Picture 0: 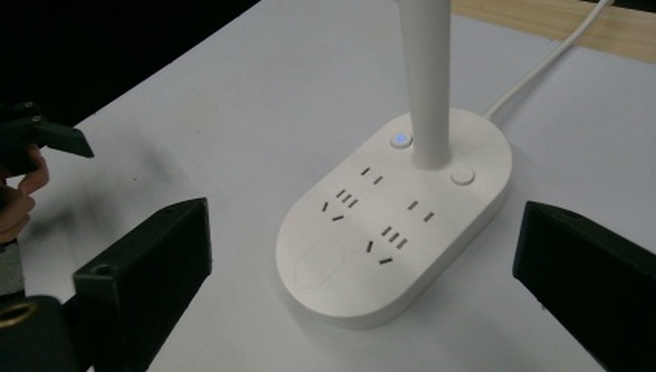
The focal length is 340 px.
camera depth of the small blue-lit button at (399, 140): 24.4 cm
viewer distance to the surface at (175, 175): 34.2 cm
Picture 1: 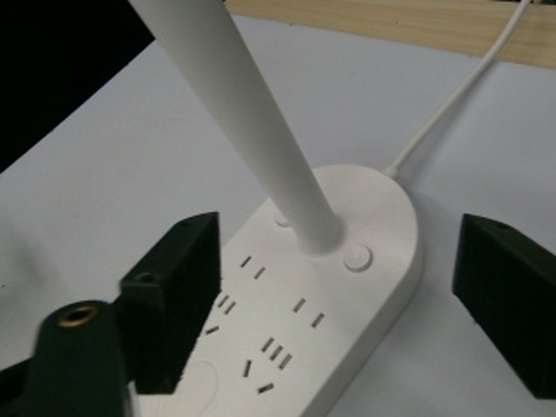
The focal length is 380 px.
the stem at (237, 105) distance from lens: 12.3 cm
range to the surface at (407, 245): 18.2 cm
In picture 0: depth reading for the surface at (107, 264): 6.2 cm
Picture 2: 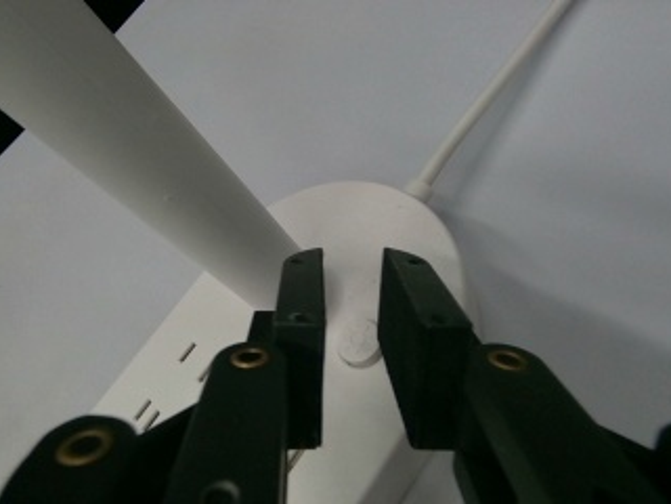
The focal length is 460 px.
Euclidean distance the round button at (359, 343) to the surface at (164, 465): 7.7 cm
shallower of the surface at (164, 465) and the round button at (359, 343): the surface at (164, 465)
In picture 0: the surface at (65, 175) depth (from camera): 39.4 cm
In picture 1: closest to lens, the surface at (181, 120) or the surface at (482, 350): the surface at (482, 350)
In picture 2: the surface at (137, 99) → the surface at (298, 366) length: 5.3 cm
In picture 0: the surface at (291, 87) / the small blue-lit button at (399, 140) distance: 17.5 cm
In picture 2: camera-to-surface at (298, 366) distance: 7.1 cm
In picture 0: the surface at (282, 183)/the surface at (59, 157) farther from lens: the surface at (59, 157)
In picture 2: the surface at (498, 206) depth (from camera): 17.4 cm
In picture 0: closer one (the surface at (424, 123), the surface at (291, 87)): the surface at (424, 123)
